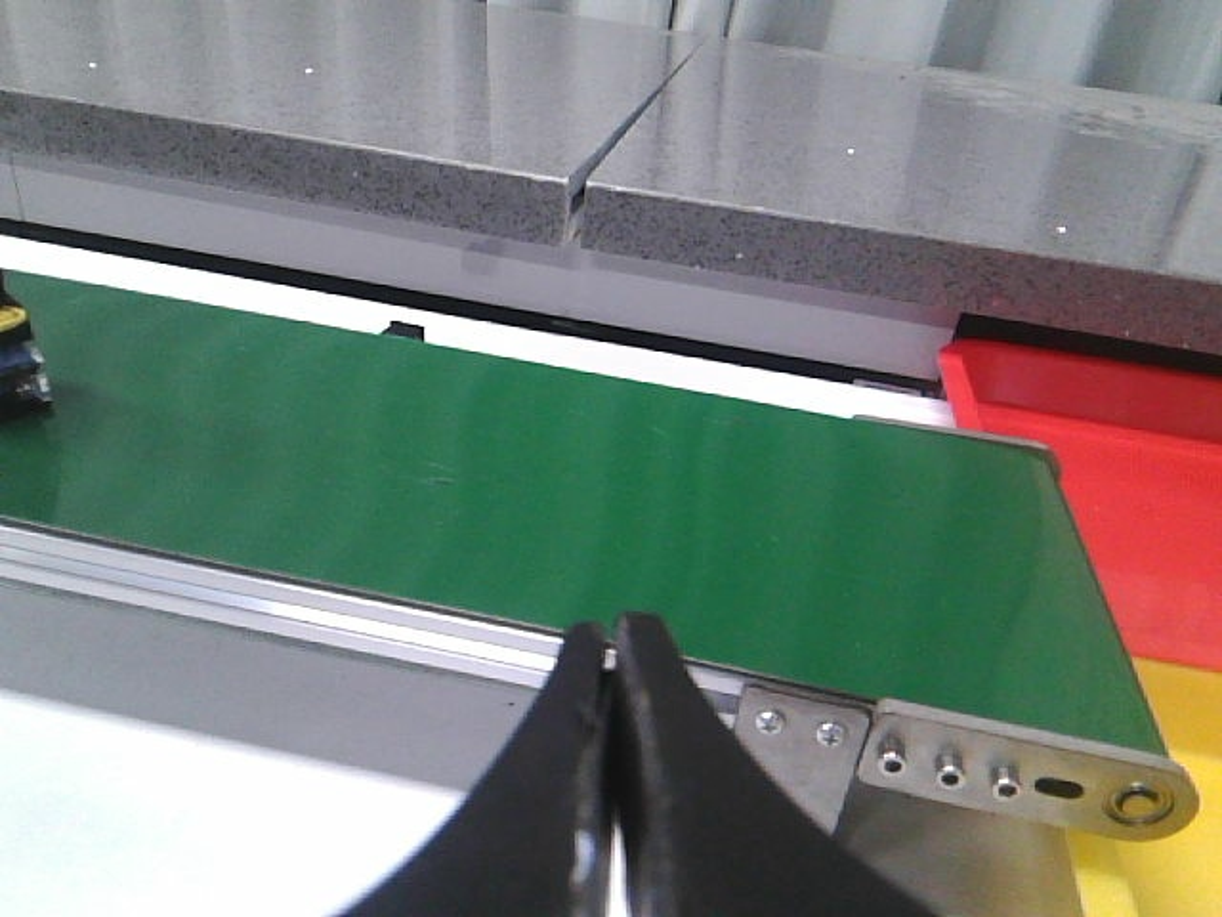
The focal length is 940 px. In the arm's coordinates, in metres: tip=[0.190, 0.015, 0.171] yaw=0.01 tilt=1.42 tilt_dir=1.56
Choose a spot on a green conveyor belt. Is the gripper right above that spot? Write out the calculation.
Green conveyor belt: pixel (850, 554)
Spot straight below the gripper: below the image
Error right in the image ≈ 0.081 m
Error up in the image ≈ 0.154 m
Image right, in the arm's axes = (cos(yaw), sin(yaw)) = (cos(0.01), sin(0.01)) = (1.000, 0.010)
Image up, in the arm's axes = (-sin(yaw), cos(yaw)) = (-0.010, 1.000)
Move = error right · image right + error up · image up = 0.081 · (1.000, 0.010) + 0.154 · (-0.010, 1.000) = (0.079, 0.155) m
Goal = tip + move = (0.190, 0.015) + (0.079, 0.155) = (0.269, 0.170) m
Length of the move = √(0.079² + 0.155²) = 0.174 m
Lined up (within 0.02 m)? 0.174 ≥ 0.02, so no
